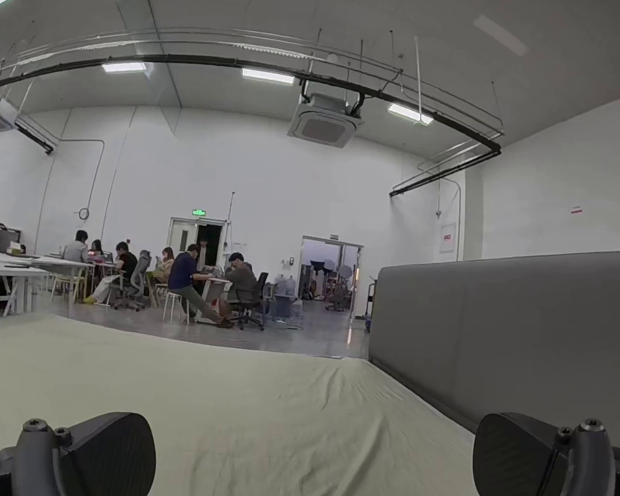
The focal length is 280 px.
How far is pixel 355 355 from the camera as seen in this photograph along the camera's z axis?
11.814ft

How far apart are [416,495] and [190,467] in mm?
427

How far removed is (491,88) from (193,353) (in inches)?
268.77

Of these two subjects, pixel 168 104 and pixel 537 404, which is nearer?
pixel 537 404

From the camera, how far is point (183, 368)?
0.904 meters

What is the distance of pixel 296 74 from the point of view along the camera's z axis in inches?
141.20

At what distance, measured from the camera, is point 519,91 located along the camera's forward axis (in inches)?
171.64

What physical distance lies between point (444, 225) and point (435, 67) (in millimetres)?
4778

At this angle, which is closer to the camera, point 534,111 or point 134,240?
point 534,111

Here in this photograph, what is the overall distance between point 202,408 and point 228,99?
25.453 feet

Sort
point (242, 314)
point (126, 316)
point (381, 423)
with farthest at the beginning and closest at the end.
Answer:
point (242, 314)
point (126, 316)
point (381, 423)

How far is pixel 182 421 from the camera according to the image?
0.548m

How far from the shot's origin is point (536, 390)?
457 mm

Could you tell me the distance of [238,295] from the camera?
4309mm

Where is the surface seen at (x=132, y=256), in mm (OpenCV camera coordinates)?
(-3063, 80, 4265)

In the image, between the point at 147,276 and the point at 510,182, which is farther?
the point at 510,182

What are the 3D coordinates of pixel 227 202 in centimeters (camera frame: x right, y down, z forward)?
(-213.2, -121.5, 712.6)

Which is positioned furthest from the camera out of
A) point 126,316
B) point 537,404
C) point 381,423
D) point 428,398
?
point 126,316

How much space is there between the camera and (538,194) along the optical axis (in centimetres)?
536.3

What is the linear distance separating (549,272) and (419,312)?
57.7 cm

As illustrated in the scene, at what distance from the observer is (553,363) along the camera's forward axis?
435mm

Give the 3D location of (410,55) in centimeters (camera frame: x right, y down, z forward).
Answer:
(189.7, -375.1, 446.5)

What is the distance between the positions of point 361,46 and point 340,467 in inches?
231.09
